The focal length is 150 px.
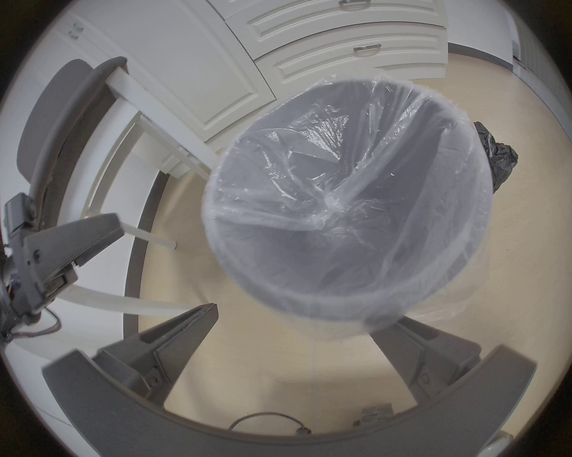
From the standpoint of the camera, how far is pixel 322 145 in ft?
0.537

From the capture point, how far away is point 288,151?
16.8 cm

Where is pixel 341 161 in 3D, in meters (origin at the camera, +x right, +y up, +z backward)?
(0.065, 0.080, -0.166)

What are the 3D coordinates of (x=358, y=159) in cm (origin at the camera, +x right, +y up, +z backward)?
(8.1, 7.8, -15.3)

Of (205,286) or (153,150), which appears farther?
(153,150)

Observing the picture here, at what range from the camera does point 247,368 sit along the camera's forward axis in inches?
11.10

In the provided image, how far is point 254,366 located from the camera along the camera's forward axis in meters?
0.278

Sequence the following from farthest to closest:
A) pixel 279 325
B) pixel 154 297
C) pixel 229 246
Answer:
pixel 154 297
pixel 279 325
pixel 229 246

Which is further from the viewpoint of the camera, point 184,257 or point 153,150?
point 153,150

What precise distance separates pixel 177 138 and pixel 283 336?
40.1cm

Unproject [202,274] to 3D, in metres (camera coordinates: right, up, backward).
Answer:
(-0.272, -0.147, -0.457)

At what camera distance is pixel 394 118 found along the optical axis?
0.104 meters

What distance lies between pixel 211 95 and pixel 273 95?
0.251 meters

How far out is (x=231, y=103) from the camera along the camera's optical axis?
19.93 inches

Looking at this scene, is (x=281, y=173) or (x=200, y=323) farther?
(x=281, y=173)

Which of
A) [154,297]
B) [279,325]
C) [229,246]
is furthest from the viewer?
[154,297]

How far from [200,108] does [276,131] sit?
62.8cm

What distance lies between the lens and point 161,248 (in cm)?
66.4

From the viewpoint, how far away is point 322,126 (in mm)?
155

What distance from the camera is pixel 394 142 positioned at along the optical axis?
11.3cm

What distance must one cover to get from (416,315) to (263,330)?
30.9 cm

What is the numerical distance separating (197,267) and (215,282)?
0.376 ft

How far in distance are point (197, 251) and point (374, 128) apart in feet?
1.939
